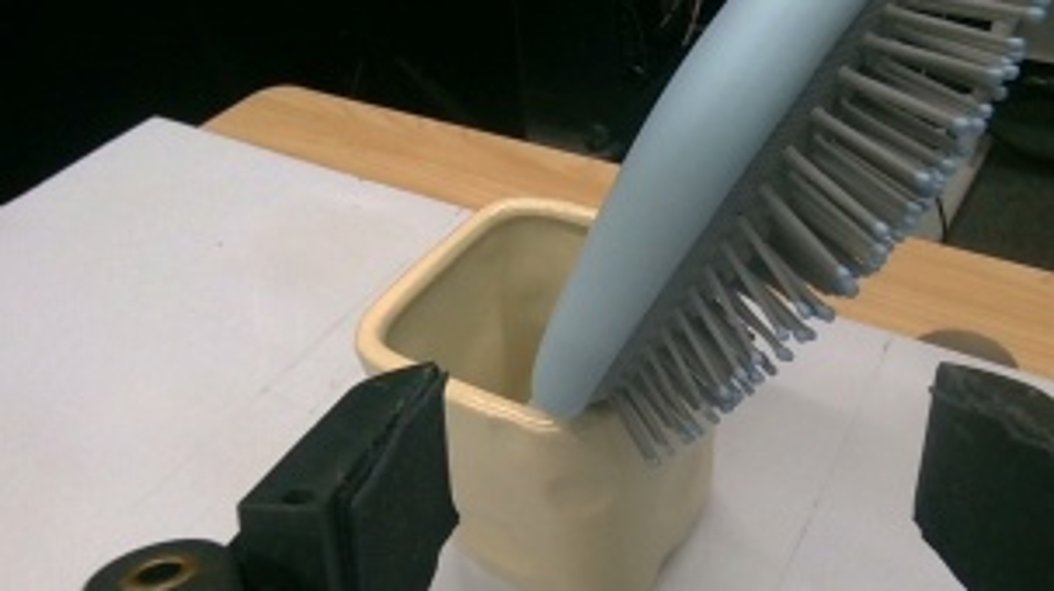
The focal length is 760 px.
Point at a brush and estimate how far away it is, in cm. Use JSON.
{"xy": [819, 119], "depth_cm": 10.1}
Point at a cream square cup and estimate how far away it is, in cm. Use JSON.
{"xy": [579, 512], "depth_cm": 19.7}
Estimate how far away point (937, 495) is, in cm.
10.0
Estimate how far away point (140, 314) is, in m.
0.38
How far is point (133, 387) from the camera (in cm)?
34.8
